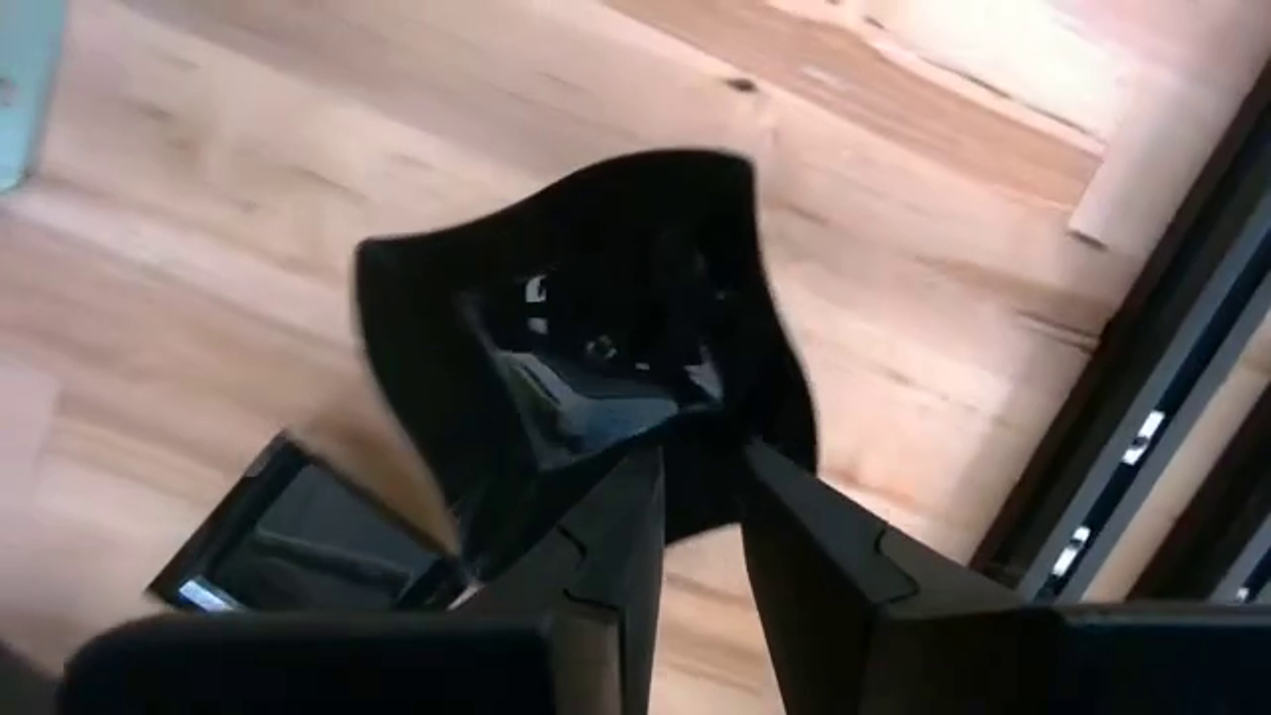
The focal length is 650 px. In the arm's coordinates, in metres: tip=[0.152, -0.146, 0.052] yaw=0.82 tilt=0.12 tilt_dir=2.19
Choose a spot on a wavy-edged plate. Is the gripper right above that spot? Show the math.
Wavy-edged plate: at (594, 340)
Going straight down, the gripper lands at: (683, 370)
Error right in the image: about -0.023 m
Error up in the image: about 0.009 m
Image right, in the arm's axes = (cos(yaw), sin(yaw)) = (cos(0.82), sin(0.82)) = (0.682, 0.731)
Image up, in the arm's axes = (-sin(yaw), cos(yaw)) = (-0.731, 0.682)
Move = error right * image right + error up * image up = -0.023 * (0.682, 0.731) + 0.009 * (-0.731, 0.682) = (-0.022, -0.011) m
New position = tip + move = (0.152, -0.146) + (-0.022, -0.011) = (0.130, -0.157) m
Distance to move = sqrt((-0.022)^2 + (-0.011)^2) = 0.025 m
Lined up (within 0.02 m)? 0.025 >= 0.02, so no
